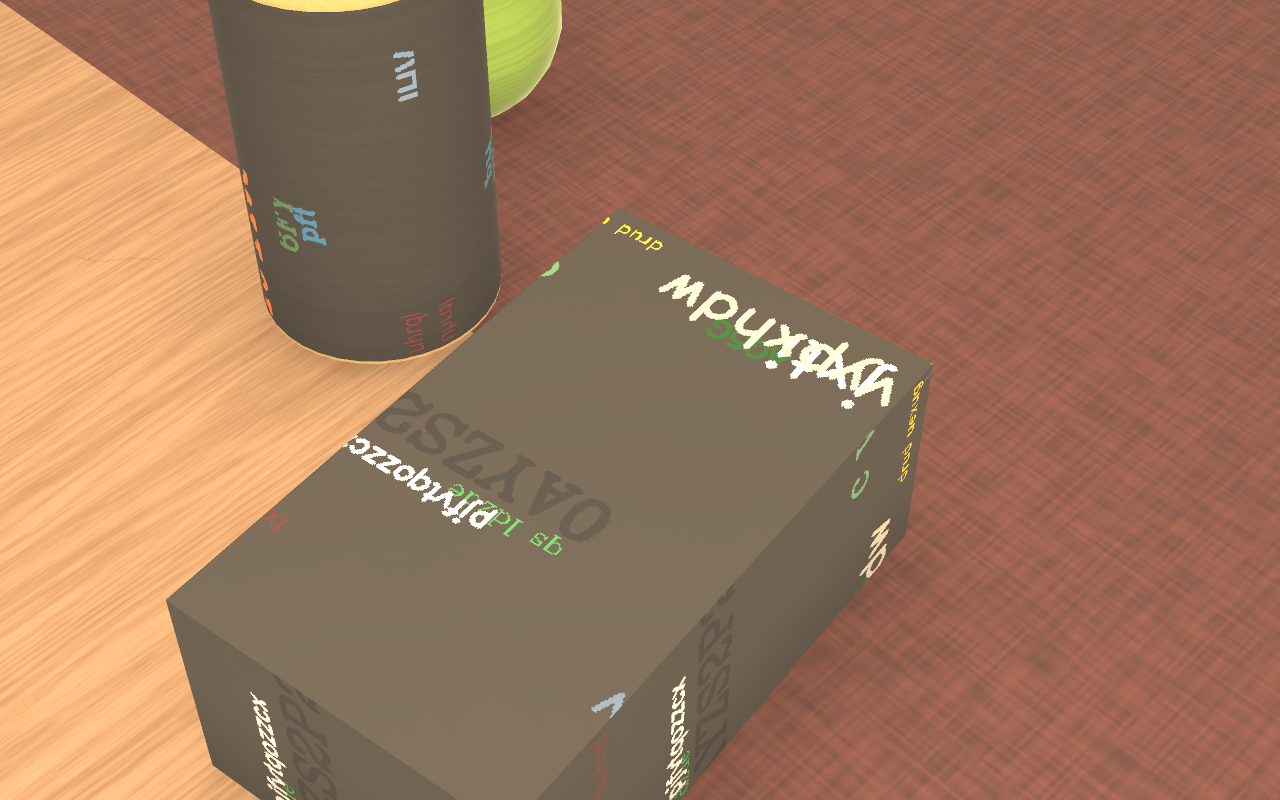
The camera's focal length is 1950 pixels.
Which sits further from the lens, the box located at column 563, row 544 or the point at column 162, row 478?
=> The point at column 162, row 478
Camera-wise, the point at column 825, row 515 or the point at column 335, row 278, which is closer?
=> The point at column 825, row 515
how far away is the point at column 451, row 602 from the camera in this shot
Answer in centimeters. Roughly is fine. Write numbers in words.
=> Thirty-nine centimetres
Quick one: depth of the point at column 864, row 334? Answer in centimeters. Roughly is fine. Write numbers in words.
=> Forty-five centimetres
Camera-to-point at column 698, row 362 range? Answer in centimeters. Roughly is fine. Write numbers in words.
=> Forty-four centimetres
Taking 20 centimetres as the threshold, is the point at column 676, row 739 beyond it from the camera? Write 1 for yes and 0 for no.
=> 1
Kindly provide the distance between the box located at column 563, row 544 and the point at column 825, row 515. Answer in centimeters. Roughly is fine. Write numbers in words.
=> Six centimetres
